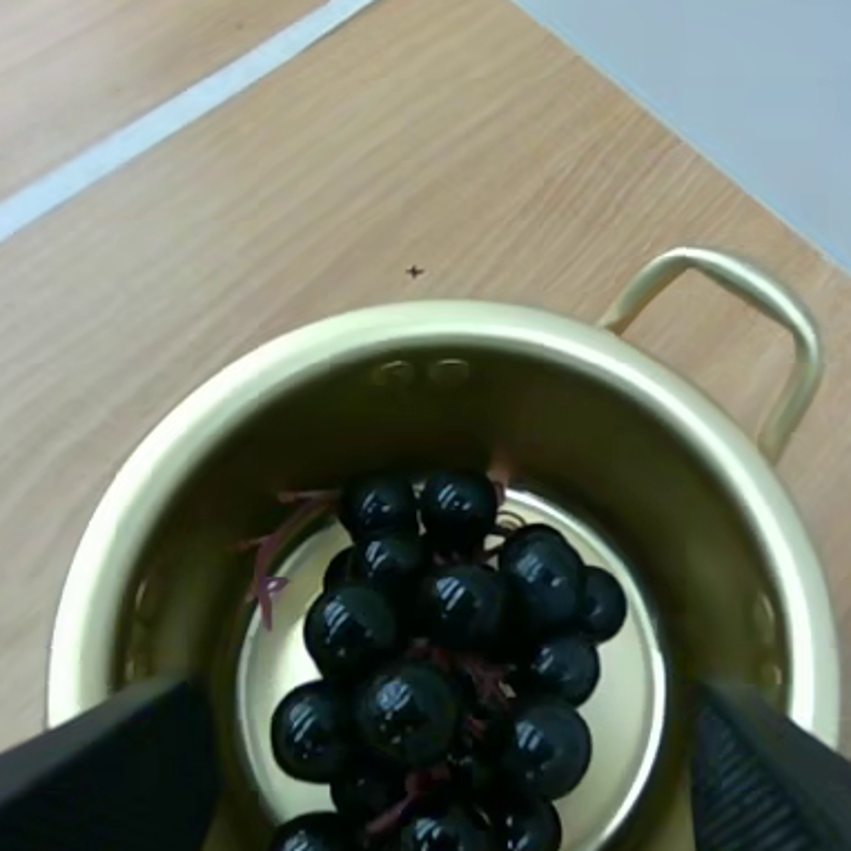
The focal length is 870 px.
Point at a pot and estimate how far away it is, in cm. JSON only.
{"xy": [615, 453], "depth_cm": 21.9}
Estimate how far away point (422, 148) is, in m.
0.311
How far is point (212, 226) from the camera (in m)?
0.290
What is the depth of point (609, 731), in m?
0.242
